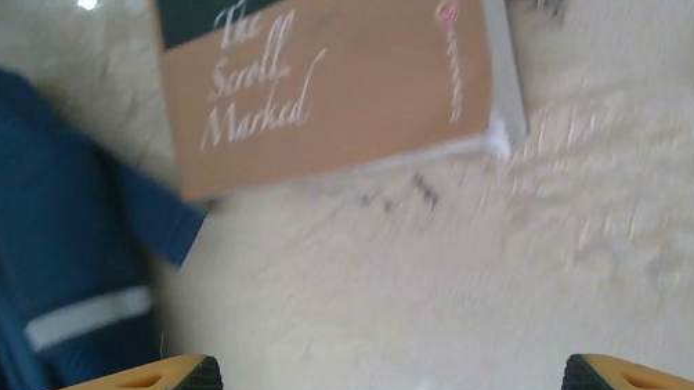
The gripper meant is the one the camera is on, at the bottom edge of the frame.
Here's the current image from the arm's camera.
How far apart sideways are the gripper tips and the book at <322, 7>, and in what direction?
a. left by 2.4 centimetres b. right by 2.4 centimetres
a
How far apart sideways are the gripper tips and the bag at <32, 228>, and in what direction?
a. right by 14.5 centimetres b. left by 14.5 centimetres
b
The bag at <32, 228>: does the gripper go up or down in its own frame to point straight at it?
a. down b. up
a
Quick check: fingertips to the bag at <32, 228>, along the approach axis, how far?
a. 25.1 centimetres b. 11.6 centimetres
b
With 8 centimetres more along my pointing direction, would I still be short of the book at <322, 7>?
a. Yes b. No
a
